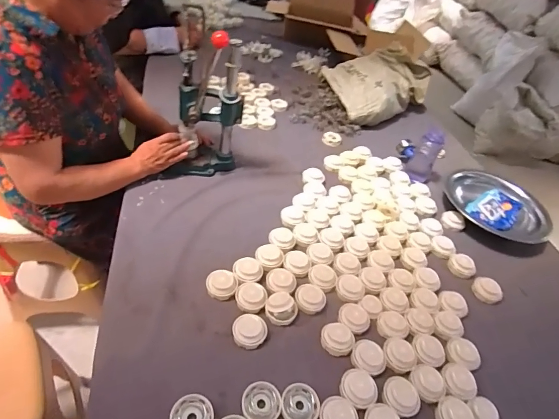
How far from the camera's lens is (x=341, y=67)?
130.3 centimetres

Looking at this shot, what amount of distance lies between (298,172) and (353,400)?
23.36 inches

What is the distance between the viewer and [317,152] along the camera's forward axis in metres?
1.079

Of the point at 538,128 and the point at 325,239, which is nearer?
the point at 325,239

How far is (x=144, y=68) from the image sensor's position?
1.349 m

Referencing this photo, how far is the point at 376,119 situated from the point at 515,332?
73.8 centimetres

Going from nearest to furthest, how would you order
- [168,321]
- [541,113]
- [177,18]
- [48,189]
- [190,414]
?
[190,414] → [168,321] → [48,189] → [177,18] → [541,113]

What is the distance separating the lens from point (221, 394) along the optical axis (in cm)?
56.1

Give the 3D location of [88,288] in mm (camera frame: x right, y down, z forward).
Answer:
(-580, 239, 1100)

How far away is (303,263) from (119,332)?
367 millimetres

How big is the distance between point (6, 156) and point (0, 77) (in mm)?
150

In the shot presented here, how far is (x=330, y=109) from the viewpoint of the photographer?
3.996ft

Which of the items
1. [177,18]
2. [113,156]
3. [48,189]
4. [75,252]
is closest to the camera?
[48,189]

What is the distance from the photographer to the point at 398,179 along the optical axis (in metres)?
1.022

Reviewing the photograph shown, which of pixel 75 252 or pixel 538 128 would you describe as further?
pixel 538 128

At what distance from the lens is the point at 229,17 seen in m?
1.756

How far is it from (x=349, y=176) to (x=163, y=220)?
1.668ft

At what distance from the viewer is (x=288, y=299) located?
0.675m

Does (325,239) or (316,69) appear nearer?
(325,239)

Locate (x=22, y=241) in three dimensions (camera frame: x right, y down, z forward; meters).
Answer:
(-0.667, 0.083, 0.938)

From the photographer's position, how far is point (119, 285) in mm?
685

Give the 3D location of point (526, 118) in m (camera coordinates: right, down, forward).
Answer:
(1.460, -0.536, 2.138)

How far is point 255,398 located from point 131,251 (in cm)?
37.4
